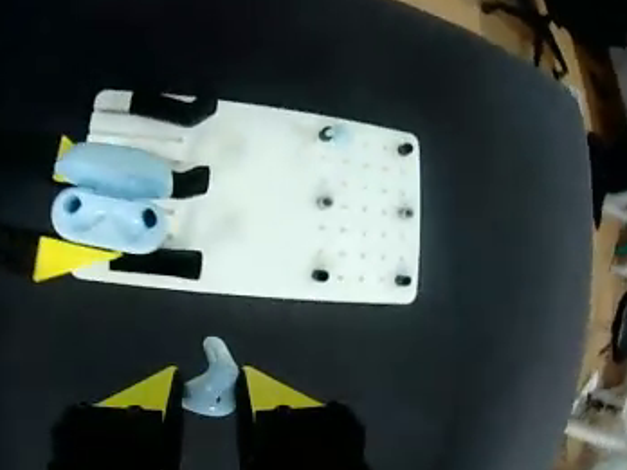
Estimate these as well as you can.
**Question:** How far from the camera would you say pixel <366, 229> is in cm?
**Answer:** 33.1

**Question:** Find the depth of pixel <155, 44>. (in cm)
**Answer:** 28.9

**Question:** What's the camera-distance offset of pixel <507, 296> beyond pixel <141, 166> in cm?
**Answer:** 25.3

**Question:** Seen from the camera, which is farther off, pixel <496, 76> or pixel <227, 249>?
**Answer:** pixel <496, 76>

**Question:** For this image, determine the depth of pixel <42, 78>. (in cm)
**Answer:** 25.3

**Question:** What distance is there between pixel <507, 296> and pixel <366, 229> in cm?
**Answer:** 19.7

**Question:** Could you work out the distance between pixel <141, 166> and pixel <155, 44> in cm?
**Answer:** 22.4

